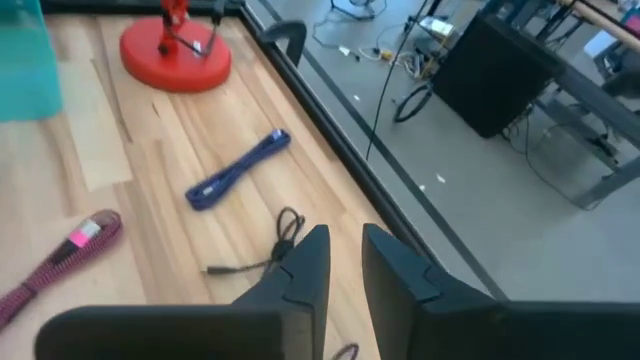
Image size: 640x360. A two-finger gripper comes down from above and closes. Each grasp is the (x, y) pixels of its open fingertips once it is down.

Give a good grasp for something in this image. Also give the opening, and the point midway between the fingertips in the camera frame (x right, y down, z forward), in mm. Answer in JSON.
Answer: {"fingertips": [[230, 156], [253, 175]], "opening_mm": 38, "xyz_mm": [-93, -20, 399]}

